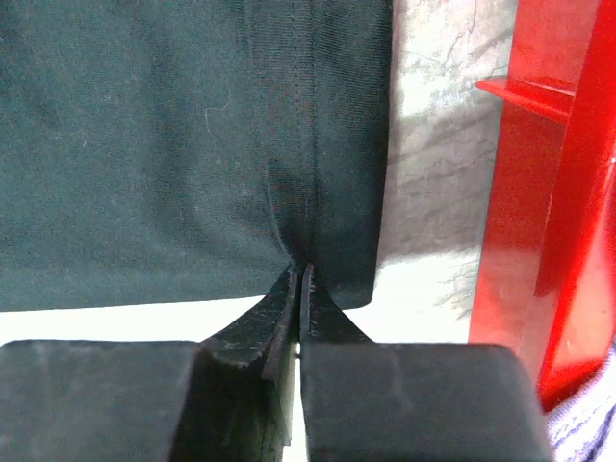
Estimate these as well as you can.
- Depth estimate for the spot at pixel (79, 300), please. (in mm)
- 169 mm or so.
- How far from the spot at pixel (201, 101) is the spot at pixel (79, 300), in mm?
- It's about 108 mm.
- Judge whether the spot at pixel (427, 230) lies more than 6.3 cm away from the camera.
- yes
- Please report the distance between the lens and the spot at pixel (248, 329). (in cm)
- Estimated at 8.6 cm.
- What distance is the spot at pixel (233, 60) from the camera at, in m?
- 0.125 m from the camera.
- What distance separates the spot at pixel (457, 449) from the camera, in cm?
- Around 2.8 cm.
